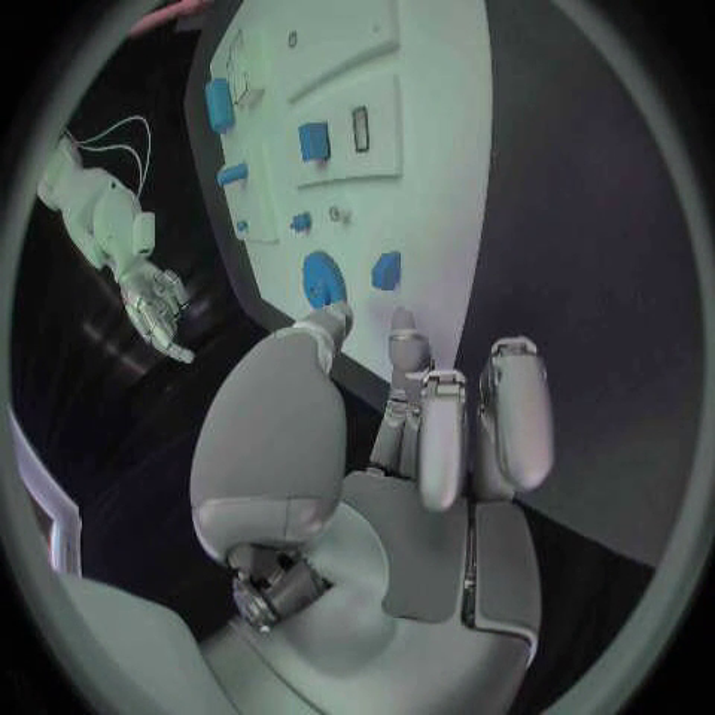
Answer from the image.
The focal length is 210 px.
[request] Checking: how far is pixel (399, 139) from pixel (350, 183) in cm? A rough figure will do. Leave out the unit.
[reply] 5
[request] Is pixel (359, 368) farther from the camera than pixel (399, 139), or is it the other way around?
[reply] pixel (359, 368)
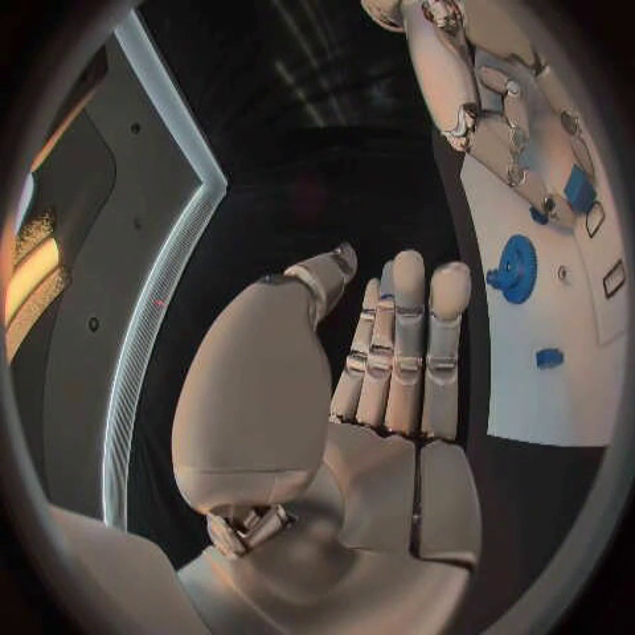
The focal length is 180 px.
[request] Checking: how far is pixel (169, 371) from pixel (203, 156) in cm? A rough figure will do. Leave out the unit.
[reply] 166
